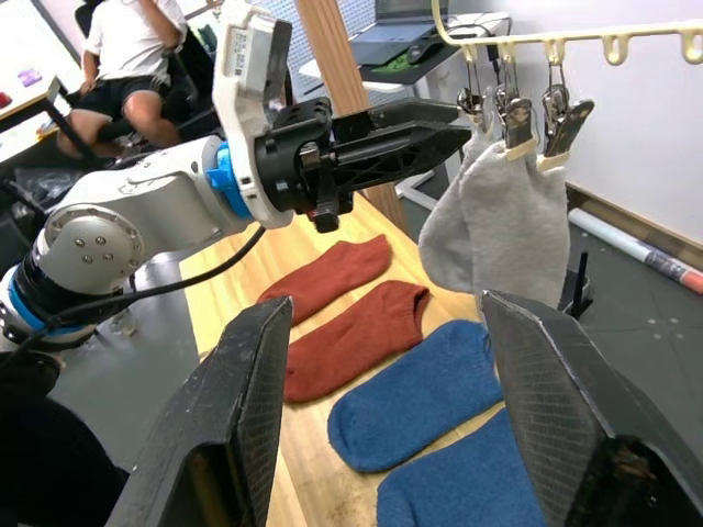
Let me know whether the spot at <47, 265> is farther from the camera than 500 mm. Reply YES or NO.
NO
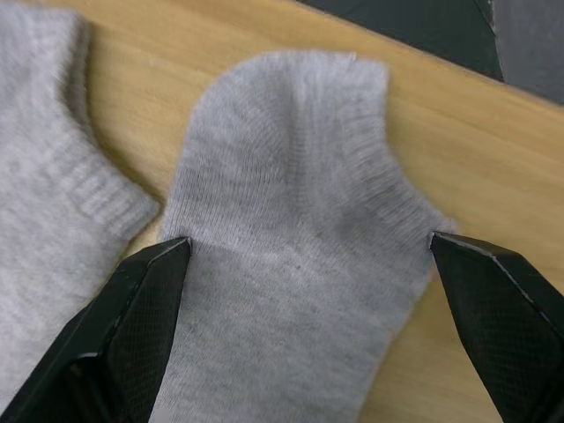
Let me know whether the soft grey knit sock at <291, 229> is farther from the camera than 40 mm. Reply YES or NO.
YES
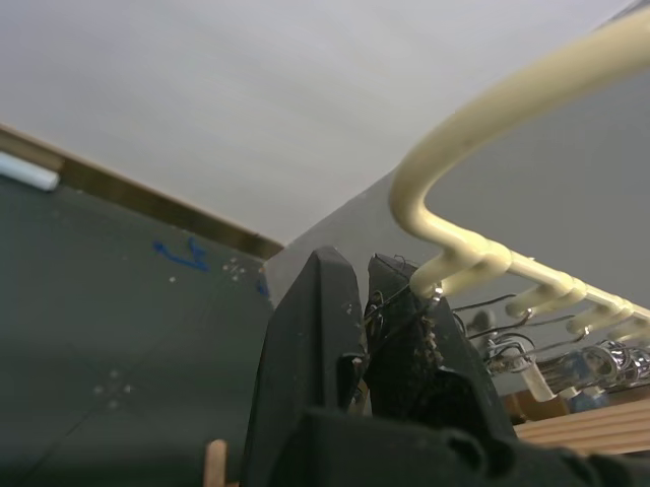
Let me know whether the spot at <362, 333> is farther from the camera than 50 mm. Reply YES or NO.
YES
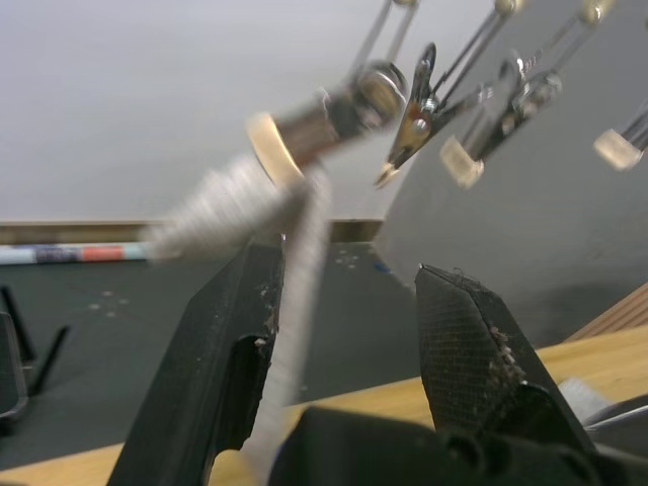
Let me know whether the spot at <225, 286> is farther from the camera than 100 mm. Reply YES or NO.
NO
